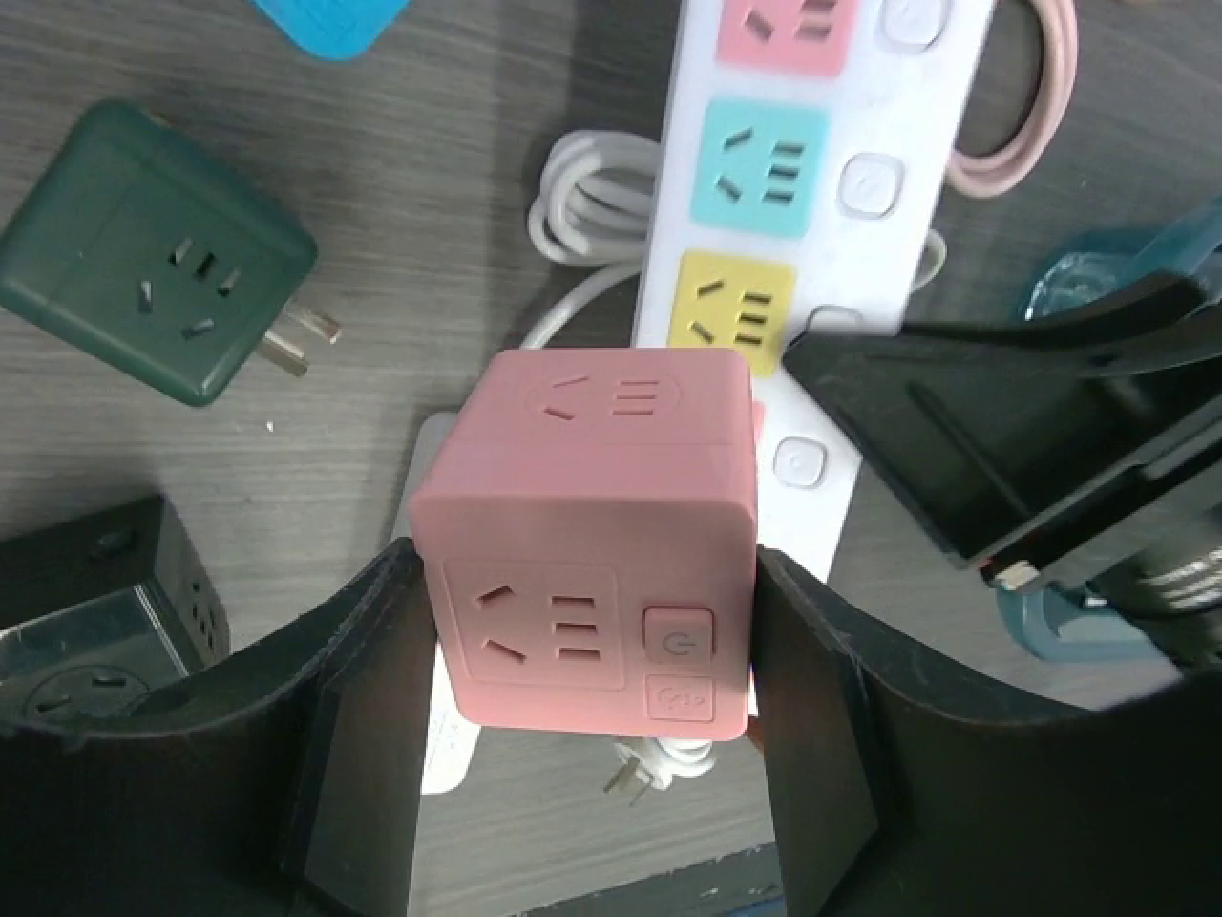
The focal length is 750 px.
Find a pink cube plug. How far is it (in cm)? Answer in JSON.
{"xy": [583, 516], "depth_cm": 12.0}
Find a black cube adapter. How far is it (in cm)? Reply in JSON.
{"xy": [96, 631], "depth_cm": 20.6}
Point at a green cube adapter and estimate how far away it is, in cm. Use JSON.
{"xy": [153, 249], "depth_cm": 18.0}
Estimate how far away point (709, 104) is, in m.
0.209
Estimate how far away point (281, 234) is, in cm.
19.3
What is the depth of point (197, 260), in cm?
18.4
